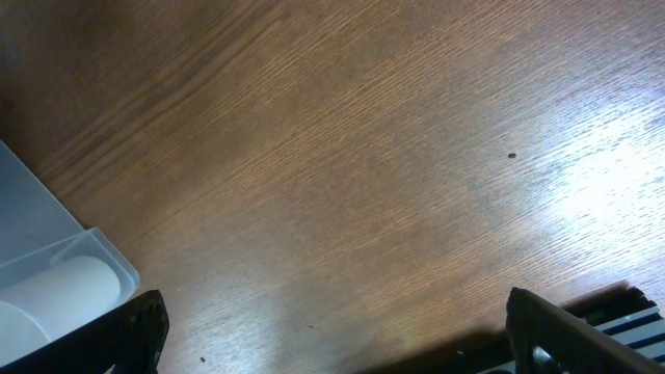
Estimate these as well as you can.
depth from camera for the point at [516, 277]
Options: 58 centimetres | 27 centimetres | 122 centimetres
27 centimetres
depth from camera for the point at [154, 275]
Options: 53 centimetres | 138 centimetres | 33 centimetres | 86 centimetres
33 centimetres
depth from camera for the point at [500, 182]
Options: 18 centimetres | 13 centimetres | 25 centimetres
25 centimetres
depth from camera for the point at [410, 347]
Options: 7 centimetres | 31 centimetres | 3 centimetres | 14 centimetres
31 centimetres
